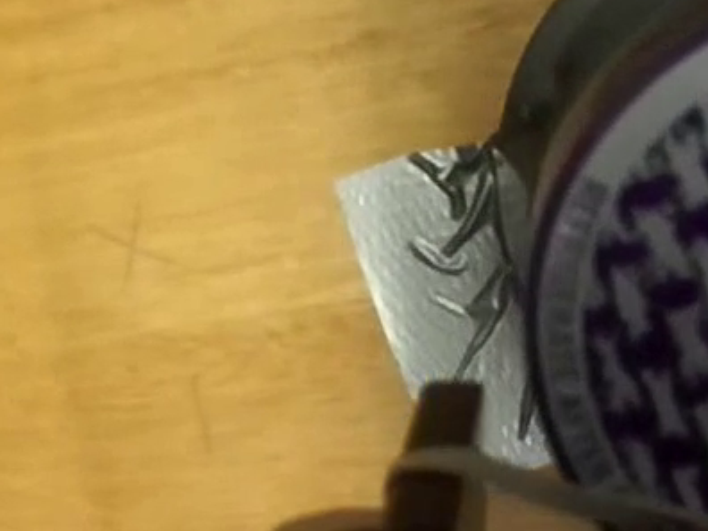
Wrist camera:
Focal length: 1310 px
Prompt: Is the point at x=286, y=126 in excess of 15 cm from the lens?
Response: yes

